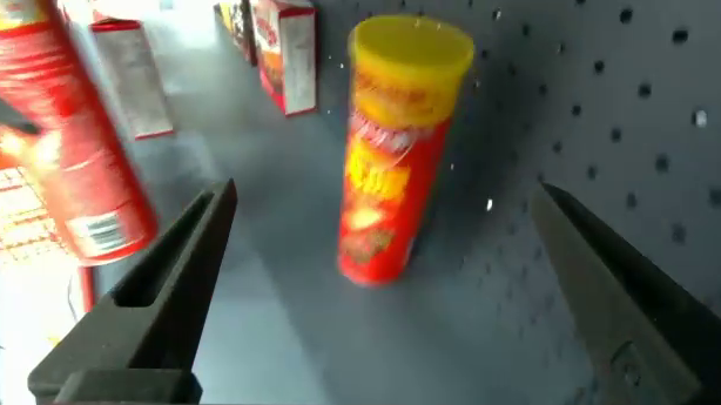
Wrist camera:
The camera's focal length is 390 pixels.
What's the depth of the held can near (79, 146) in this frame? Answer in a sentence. The distance between the lens and the held can near (79, 146) is 227 mm.
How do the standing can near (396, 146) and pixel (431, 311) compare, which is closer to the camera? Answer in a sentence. Comparing the standing can near (396, 146) with pixel (431, 311), the nearer to the camera is the standing can near (396, 146).
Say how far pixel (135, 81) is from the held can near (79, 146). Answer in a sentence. The segment joining pixel (135, 81) and the held can near (79, 146) has a length of 213 mm.
